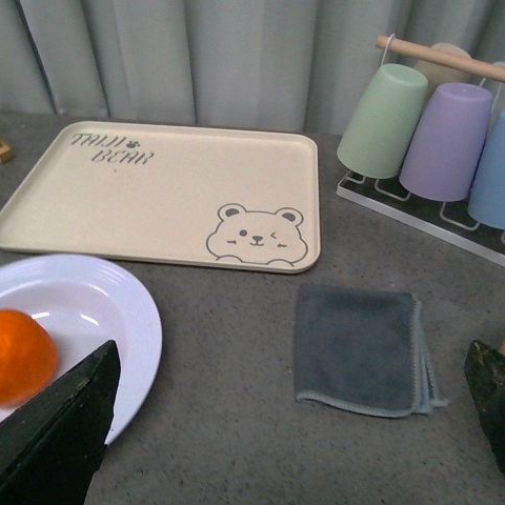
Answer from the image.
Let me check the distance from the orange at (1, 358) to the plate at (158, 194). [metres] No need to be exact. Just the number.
0.29
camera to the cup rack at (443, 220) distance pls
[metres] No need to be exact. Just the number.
0.51
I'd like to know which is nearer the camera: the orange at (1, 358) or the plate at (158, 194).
orange
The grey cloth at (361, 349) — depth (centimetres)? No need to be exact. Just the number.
38
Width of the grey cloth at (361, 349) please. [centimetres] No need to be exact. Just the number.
12
